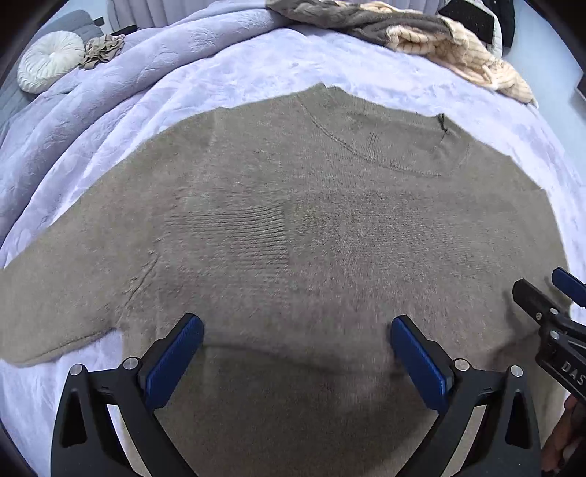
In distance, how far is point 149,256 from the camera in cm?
12.1

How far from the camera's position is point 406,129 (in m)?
0.169

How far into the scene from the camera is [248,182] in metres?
0.138

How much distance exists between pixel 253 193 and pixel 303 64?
206 mm

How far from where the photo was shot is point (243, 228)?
0.126 meters

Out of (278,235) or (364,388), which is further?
(278,235)

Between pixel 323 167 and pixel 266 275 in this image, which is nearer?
pixel 266 275

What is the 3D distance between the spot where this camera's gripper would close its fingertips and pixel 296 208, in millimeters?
58

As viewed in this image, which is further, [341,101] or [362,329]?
[341,101]

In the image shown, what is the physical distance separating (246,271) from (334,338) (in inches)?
2.23

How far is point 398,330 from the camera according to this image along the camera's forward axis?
0.097 m

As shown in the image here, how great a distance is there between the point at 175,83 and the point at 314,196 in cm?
26.4

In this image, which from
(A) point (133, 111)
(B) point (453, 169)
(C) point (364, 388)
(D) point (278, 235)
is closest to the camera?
(C) point (364, 388)

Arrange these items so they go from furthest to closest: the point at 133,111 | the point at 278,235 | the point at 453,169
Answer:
1. the point at 133,111
2. the point at 453,169
3. the point at 278,235

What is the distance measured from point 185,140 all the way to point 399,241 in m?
0.175

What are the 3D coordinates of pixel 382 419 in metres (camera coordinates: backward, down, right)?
(-0.088, 0.091, 0.047)

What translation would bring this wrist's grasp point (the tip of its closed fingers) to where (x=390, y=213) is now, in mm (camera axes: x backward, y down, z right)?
(-2, -57, 62)

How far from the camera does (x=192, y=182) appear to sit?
0.454ft

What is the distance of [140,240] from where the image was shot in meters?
0.125

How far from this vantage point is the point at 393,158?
153mm

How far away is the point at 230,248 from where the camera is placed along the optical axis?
12.2cm

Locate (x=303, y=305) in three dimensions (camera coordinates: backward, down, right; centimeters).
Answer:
(-11.1, 2.9, 0.5)

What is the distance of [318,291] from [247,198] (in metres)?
0.069

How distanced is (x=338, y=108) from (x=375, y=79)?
10.8cm

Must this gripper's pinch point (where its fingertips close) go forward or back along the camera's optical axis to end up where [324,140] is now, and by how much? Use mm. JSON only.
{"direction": "forward", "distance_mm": 25}

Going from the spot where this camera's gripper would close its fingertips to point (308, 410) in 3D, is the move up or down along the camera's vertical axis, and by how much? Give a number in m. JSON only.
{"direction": "down", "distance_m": 0.047}

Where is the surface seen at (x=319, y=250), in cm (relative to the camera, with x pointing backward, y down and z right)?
(-12.2, 0.1, 1.4)
